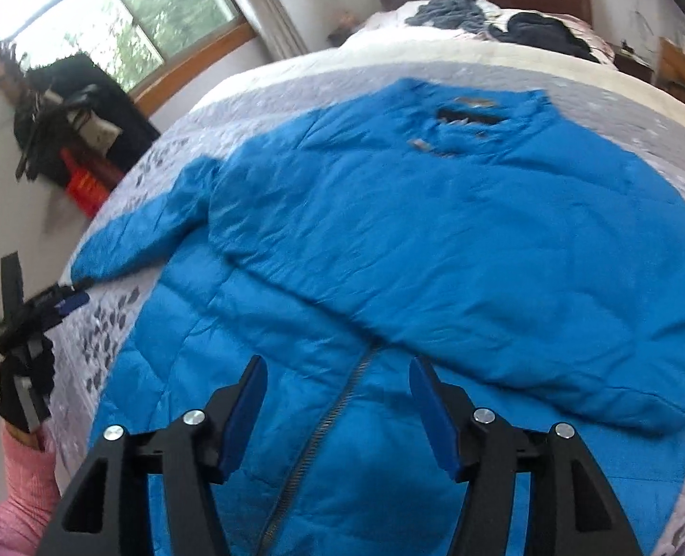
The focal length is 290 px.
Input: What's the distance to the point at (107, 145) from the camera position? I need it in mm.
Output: 814 mm
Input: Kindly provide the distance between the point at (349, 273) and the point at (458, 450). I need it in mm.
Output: 121 mm
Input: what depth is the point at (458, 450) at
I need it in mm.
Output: 63 mm
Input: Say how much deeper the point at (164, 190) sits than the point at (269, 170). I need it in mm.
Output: 159 mm
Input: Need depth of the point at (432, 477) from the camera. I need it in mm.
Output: 104 mm
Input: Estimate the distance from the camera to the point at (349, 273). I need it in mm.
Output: 171 mm
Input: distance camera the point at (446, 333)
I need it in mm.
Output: 133 mm
